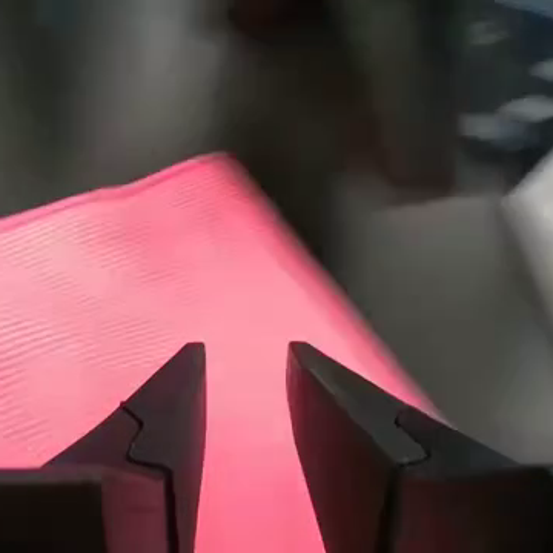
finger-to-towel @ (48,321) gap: 85 millimetres
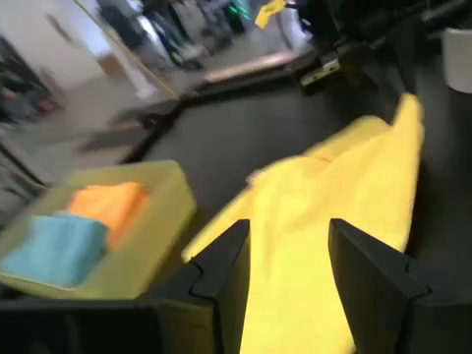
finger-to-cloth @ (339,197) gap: 221 millimetres
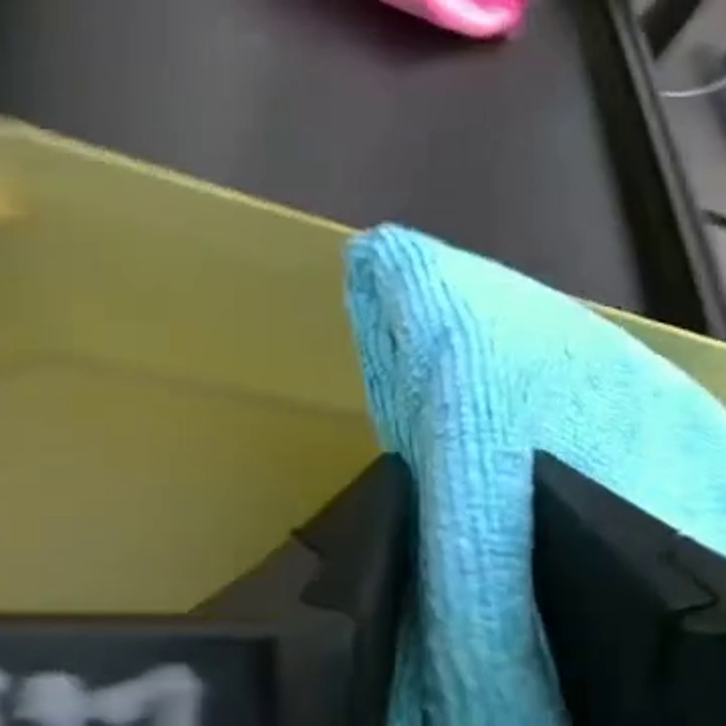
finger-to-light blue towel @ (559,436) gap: 18 millimetres
